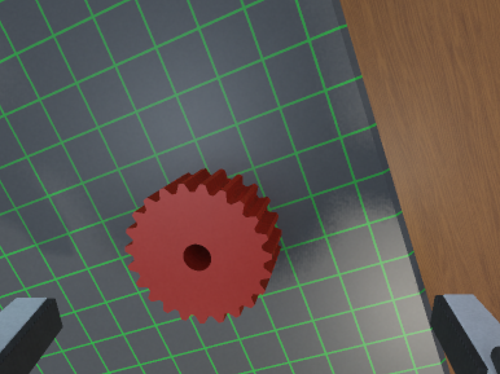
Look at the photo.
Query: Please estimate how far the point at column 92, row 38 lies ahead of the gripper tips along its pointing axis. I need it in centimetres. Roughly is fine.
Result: 3 centimetres
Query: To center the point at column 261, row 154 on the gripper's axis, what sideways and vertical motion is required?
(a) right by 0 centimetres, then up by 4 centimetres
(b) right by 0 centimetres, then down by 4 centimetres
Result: (a)
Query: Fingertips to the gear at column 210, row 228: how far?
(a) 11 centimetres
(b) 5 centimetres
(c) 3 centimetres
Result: (c)
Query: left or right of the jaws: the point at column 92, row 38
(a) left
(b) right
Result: (a)
